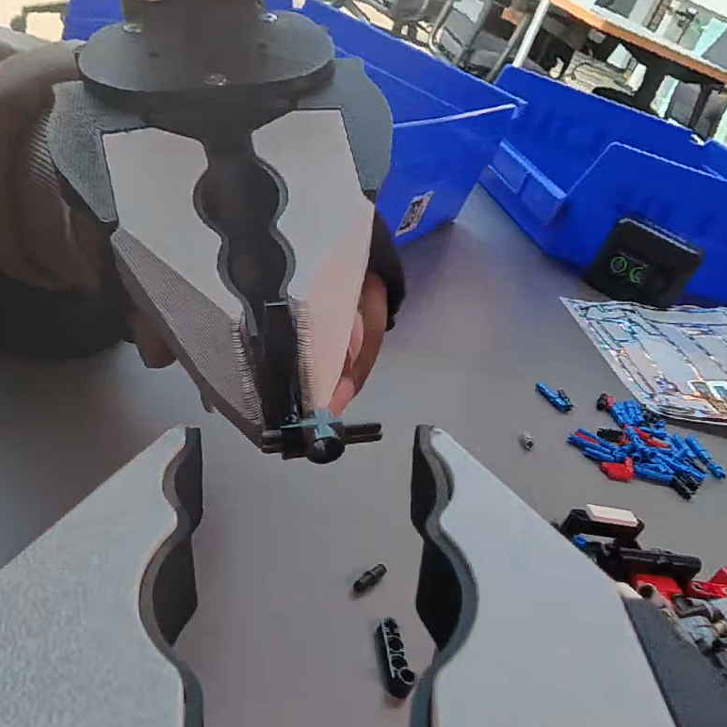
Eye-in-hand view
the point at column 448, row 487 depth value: 114 mm
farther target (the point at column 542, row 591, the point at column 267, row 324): the point at column 267, row 324
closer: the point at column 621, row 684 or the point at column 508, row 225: the point at column 621, row 684
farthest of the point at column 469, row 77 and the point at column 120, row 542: the point at column 469, row 77
